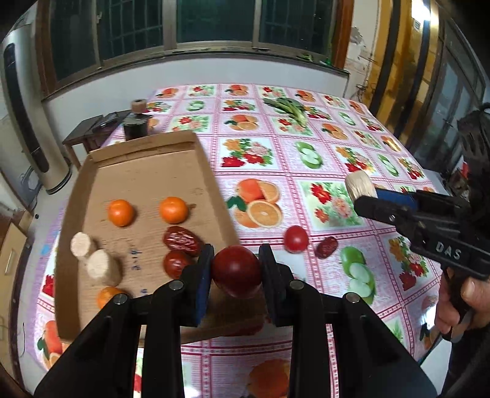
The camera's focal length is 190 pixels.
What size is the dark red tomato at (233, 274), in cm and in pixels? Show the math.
Physical size ≈ 2.8 cm
Opposite edges: (220, 288), (254, 254)
Size in pixels = √((254 − 220)² + (288 − 254)²) = 48 px
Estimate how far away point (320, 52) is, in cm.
106.1
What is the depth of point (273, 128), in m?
0.407
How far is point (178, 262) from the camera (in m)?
0.163
